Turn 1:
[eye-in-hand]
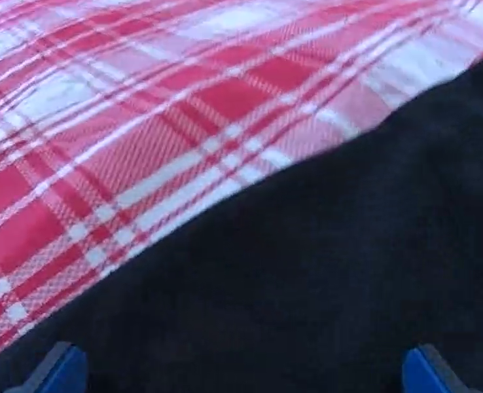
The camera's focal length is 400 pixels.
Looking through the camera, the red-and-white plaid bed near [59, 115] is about 22.0 cm away.
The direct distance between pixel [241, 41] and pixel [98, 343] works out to 22.5 cm.
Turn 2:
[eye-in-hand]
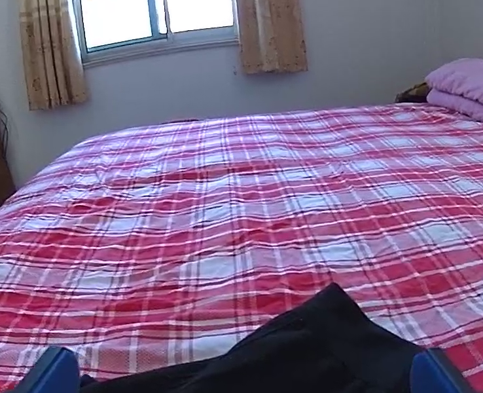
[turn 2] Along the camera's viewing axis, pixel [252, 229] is 59.7 cm out.
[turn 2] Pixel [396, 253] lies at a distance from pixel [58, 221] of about 55.7 cm.
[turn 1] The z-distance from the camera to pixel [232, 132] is 19.4 cm.
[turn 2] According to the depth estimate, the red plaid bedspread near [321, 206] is 65.0 cm from the camera.
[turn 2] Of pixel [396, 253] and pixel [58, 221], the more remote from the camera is pixel [58, 221].
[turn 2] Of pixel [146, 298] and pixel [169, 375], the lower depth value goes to pixel [169, 375].
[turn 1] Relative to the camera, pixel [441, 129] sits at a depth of 16.2 cm.
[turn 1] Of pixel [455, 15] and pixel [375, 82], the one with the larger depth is pixel [455, 15].
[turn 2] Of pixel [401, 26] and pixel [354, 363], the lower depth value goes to pixel [354, 363].
